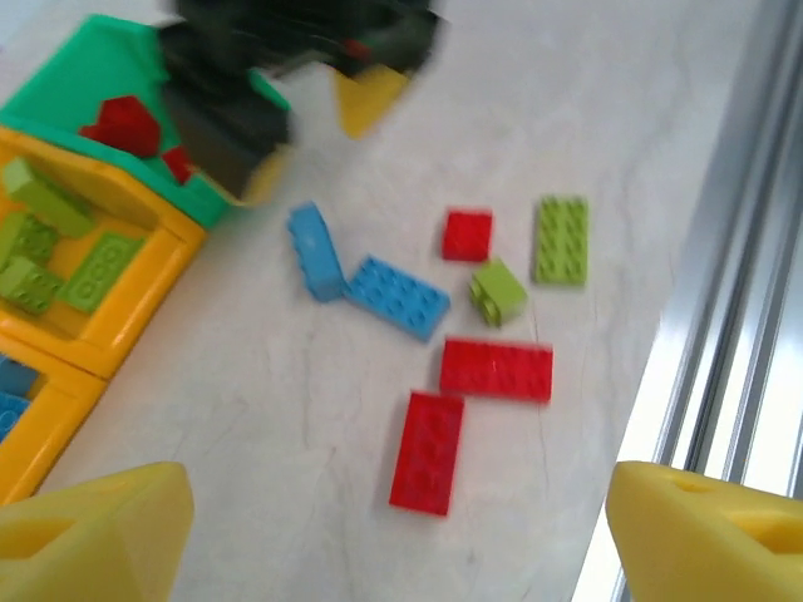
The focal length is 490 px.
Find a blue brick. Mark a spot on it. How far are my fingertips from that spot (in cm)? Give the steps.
Where the fingertips would meet: at (398, 488), depth ≈ 9.3 cm
Blue brick: at (385, 291), depth ≈ 31.8 cm
Ahead = object depth - fingertip depth = 31.8 - 9.3 = 22.5 cm
Right of the fingertips ≈ -0.6 cm
Down from the fingertips ≈ -4.2 cm
Total distance = √(ahead² + right² + down²) = √(22.5² + (-0.6)² + (-4.2)²) = 22.9 cm
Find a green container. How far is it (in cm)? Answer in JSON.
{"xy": [109, 59], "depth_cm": 41.2}
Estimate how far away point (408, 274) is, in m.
0.342
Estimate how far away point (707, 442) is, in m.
0.272
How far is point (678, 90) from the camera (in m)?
0.367
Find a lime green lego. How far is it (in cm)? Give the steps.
Pixel: (497, 294)
Edge pixels: (479, 269), (513, 317)
Size in the image = √((513 - 479)² + (317 - 269)²) = 59 px
Real size ≈ 3.5 cm
Depth = focal length × real size / size in the image = 490 × 3.5 / 59 = 29.1 cm
